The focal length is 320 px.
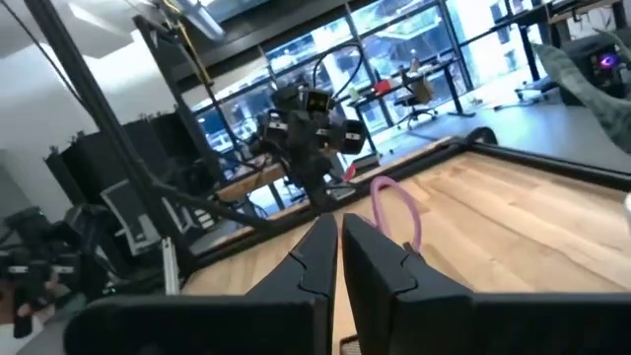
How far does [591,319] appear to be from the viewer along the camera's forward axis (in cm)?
3.5

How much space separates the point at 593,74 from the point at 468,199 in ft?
10.63

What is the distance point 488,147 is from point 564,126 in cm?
275.0

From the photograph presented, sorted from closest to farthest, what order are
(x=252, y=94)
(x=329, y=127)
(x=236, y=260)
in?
(x=329, y=127)
(x=236, y=260)
(x=252, y=94)

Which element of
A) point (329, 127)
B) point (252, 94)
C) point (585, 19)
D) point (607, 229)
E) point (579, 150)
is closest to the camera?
point (607, 229)

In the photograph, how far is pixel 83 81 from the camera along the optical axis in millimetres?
676

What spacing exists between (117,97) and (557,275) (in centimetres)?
411.3

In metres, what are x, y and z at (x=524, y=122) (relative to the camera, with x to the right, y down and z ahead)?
(2.136, -0.546, 3.224)

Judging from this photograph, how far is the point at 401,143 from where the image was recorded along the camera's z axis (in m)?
4.23

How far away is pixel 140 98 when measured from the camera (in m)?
3.54

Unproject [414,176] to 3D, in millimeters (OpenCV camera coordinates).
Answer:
(236, -1, 752)

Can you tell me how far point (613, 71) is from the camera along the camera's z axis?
2710 mm

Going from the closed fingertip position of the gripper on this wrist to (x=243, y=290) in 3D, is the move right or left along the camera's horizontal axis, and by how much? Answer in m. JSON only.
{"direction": "left", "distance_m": 0.141}

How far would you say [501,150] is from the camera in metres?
0.65

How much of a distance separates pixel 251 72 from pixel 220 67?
0.42m

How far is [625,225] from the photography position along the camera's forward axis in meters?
0.34

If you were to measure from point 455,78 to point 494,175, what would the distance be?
464.9 centimetres

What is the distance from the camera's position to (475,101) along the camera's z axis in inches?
184.23

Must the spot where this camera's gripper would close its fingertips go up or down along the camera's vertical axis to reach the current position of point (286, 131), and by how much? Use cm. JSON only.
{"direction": "up", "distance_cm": 9.9}

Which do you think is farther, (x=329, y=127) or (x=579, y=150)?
(x=579, y=150)

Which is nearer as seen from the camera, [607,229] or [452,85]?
[607,229]

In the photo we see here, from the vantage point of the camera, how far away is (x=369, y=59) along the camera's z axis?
455.7cm

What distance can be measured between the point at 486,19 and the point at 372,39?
166.7 cm

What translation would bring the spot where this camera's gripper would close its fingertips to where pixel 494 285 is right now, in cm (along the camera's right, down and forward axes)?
(18.7, 10.0, 23.7)

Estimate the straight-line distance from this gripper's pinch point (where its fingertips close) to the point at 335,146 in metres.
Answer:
0.48

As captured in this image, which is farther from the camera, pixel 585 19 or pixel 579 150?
pixel 585 19

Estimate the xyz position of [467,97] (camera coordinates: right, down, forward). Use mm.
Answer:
(2261, -1165, 4676)
